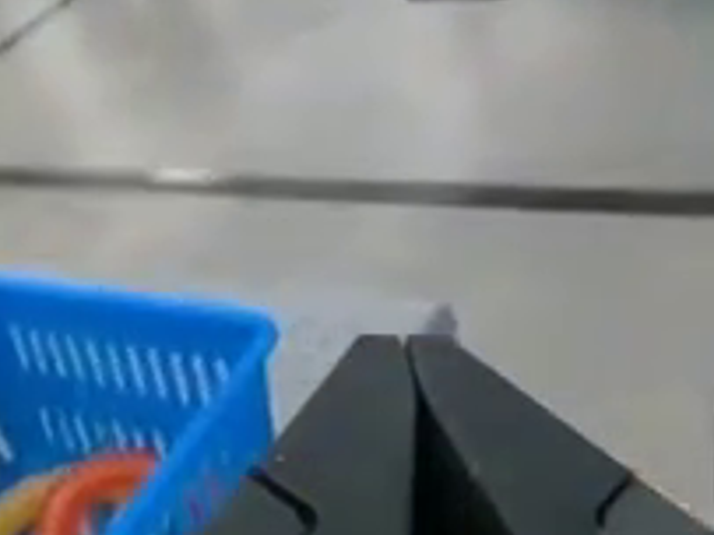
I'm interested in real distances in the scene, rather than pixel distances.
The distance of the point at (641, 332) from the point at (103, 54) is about 2.33 meters.
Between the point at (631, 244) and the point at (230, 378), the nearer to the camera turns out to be the point at (230, 378).
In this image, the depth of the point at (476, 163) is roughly 2.39 meters.
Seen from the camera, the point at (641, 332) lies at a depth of 1.81 meters.
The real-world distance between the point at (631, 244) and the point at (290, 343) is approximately 1.73 meters.
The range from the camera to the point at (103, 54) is 3.61 meters.
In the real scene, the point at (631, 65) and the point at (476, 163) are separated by 0.45 meters, point to point.
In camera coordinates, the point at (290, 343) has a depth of 0.34 meters.
